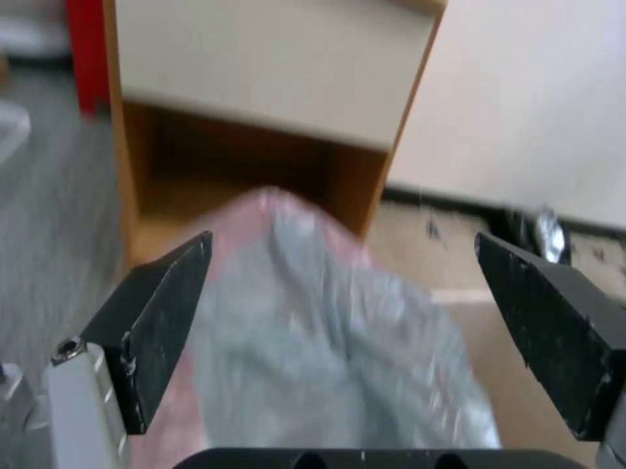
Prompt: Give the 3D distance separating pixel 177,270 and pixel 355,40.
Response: roughly 0.36 m

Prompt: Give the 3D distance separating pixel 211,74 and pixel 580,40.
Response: roughly 0.97 m

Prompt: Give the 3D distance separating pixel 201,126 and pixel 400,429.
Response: roughly 0.66 m

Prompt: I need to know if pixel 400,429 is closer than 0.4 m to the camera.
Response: yes

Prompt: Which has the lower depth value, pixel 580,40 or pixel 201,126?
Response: pixel 201,126

